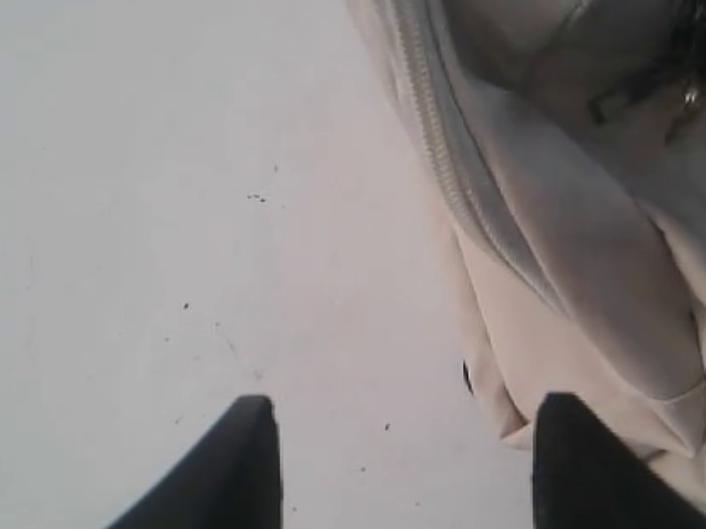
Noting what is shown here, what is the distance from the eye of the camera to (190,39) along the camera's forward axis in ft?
1.36

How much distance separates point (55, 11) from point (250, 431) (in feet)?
1.30

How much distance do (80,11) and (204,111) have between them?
0.325 ft

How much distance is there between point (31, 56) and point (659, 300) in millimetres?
348

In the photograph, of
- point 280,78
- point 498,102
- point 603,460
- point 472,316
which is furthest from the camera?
point 280,78

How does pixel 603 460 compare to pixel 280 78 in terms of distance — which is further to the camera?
pixel 280 78

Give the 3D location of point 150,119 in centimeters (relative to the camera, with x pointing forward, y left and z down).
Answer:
(40.4, 9.7, -7.0)

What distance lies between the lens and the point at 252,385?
1.137 ft

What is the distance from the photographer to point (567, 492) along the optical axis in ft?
0.32

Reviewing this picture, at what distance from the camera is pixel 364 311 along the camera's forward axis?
0.35 metres

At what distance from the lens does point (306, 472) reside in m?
0.33

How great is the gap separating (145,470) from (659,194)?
232 mm

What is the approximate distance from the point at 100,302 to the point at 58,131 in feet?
0.31

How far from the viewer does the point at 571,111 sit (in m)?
0.21

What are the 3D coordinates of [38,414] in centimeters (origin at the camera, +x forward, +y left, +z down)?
(36.3, 13.2, 6.3)

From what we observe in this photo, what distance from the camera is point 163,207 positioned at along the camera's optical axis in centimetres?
38.5

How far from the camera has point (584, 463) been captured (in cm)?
9.4

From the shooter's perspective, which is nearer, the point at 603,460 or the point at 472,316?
the point at 603,460

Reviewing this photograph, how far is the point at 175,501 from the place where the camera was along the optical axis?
0.293 ft

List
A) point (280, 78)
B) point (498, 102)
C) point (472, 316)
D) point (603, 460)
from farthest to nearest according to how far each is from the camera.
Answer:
1. point (280, 78)
2. point (472, 316)
3. point (498, 102)
4. point (603, 460)

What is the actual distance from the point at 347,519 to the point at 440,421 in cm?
5.0

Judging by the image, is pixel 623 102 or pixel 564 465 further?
pixel 623 102

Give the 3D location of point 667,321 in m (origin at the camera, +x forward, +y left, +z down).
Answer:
(0.215, -0.082, 0.015)
